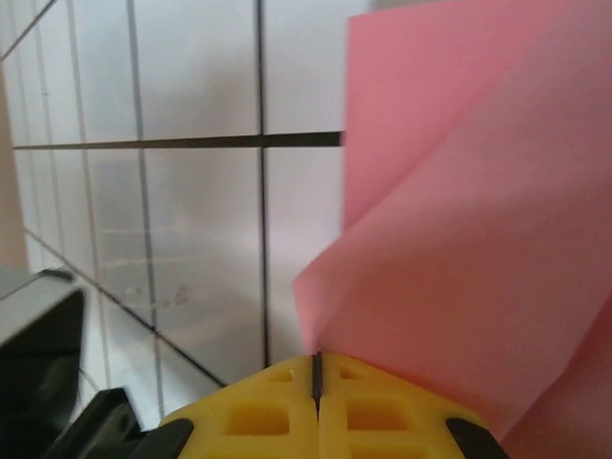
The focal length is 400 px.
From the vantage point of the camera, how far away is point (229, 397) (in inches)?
2.77

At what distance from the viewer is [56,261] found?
38.9 cm

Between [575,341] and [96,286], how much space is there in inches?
12.02

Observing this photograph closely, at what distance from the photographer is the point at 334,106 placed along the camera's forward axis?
0.339ft

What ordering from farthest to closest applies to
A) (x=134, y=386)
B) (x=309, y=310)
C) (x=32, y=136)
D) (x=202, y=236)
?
(x=32, y=136), (x=134, y=386), (x=202, y=236), (x=309, y=310)

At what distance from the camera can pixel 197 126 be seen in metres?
0.156

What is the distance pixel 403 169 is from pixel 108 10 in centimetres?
20.5

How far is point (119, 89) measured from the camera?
0.210 m

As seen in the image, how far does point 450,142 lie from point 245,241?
0.293 feet

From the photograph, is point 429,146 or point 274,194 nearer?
point 429,146

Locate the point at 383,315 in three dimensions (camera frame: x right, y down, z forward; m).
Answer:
(0.015, 0.017, 0.079)

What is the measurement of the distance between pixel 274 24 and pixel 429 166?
0.074m

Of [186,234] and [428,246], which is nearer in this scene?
[428,246]

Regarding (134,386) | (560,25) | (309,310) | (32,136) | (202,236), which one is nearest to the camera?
(560,25)

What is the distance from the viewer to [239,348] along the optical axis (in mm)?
155

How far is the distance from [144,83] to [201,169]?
0.064 m

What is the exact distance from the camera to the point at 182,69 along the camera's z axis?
159 millimetres

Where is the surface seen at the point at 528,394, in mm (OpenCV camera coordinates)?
(39, 29, 68)

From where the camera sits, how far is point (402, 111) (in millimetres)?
77

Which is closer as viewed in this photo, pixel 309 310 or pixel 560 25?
pixel 560 25

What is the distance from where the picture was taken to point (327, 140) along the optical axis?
0.107 meters

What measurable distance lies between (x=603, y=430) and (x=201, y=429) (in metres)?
0.067

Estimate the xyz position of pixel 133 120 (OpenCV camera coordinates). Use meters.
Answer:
(-0.088, -0.055, 0.202)
